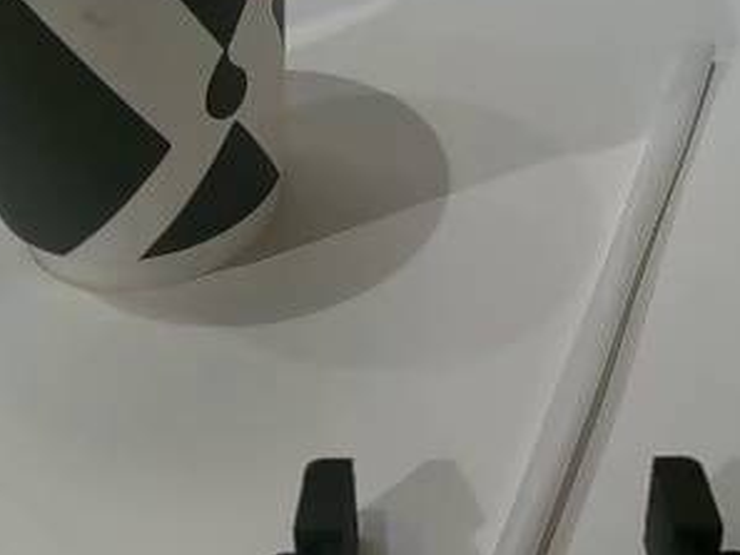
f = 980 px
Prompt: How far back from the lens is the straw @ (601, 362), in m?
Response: Depth: 0.200 meters.

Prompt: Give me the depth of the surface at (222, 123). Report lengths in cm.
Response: 19.7 centimeters, roughly.

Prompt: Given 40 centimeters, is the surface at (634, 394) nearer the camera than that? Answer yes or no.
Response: yes

